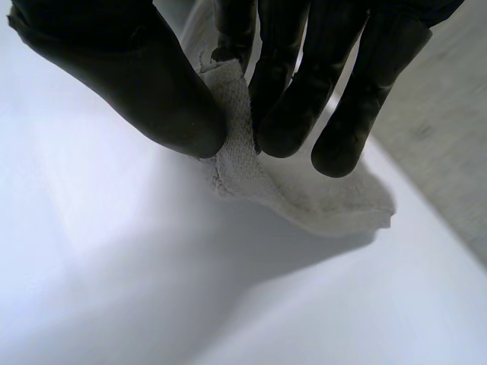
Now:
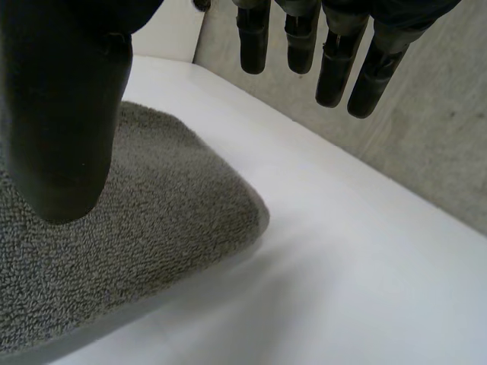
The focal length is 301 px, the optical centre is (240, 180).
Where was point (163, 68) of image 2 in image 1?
out of view
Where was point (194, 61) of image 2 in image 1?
out of view
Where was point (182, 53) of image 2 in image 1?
out of view
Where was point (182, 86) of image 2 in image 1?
out of view
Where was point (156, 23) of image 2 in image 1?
out of view
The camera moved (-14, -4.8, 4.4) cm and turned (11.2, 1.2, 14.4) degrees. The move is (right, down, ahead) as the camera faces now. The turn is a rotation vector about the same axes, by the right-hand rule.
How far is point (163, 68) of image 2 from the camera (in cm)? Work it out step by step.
Match in image 1: out of view, so can't triangulate
Depth by eye ≈ 73.6 cm
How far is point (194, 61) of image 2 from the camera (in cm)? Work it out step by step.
Match in image 1: out of view, so can't triangulate
Depth by eye ≈ 89.6 cm
